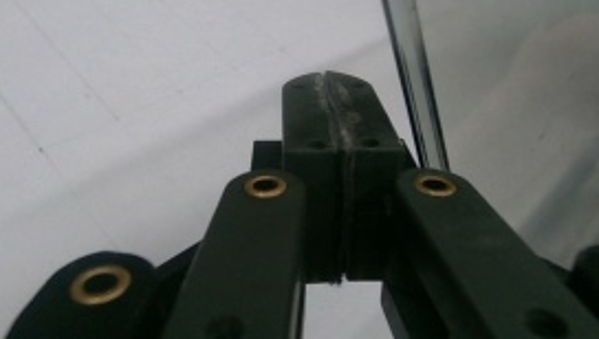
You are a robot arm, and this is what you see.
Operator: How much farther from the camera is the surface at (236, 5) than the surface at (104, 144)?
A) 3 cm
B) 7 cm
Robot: B
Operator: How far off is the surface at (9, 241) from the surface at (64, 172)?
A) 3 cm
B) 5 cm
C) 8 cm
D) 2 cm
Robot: A
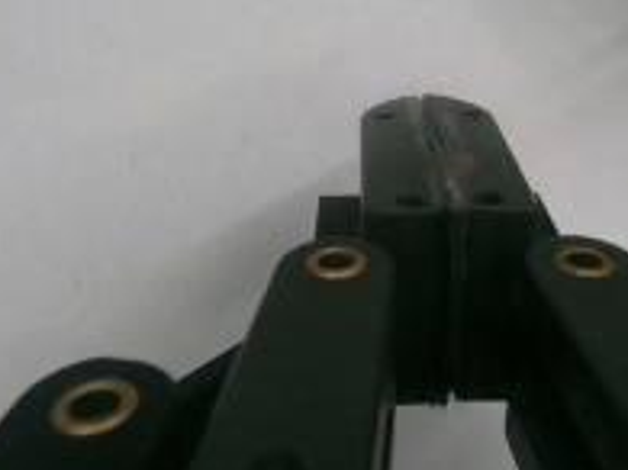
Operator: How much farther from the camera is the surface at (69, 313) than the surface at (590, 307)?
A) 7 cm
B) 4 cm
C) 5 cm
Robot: C
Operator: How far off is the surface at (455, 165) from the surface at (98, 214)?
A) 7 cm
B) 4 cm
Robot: A
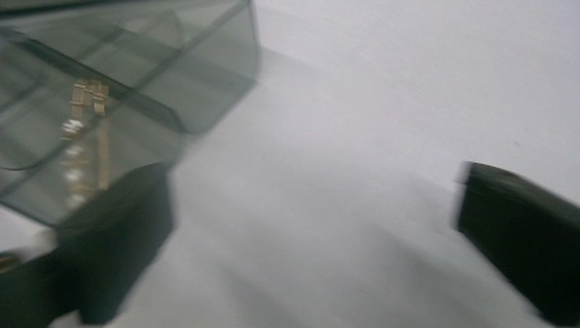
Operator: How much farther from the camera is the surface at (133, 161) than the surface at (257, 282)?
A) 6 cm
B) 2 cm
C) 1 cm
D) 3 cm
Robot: D
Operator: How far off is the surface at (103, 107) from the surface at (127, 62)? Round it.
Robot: 4 cm
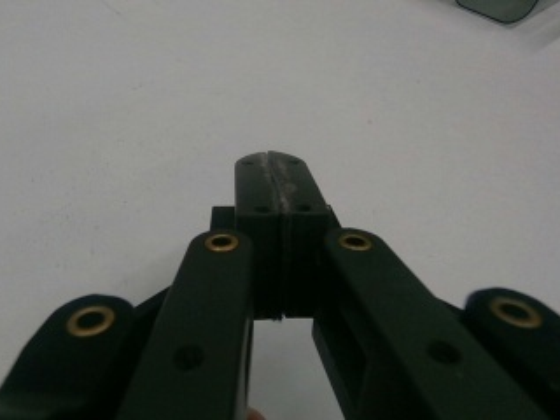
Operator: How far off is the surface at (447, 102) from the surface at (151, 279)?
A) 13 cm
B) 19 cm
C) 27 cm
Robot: B
